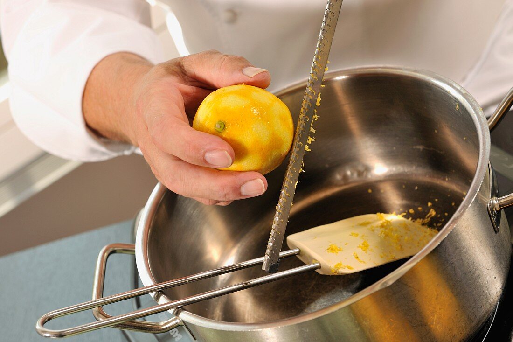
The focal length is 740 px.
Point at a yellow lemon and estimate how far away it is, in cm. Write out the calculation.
Position in the image: (247, 126)
Edges: (206, 96), (286, 154)
Span in the image = √((286 − 206)² + (154 − 96)²) = 99 px
Actual span ≈ 6.2 cm
Distance from the camera = focal length × actual span ÷ span in the image = 740 × 6.2 ÷ 99 = 46.3 cm
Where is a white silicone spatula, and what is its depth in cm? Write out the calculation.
Position in the image: (360, 243)
Edges: (291, 248), (436, 233)
Span in the image = √((436 − 291)² + (248 − 233)²) = 146 px
Actual span ≈ 10.9 cm
Distance from the camera = focal length × actual span ÷ span in the image = 740 × 10.9 ÷ 146 = 55.2 cm
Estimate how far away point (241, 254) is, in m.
0.618
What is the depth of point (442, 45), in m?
0.680
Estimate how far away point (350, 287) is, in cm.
53.8
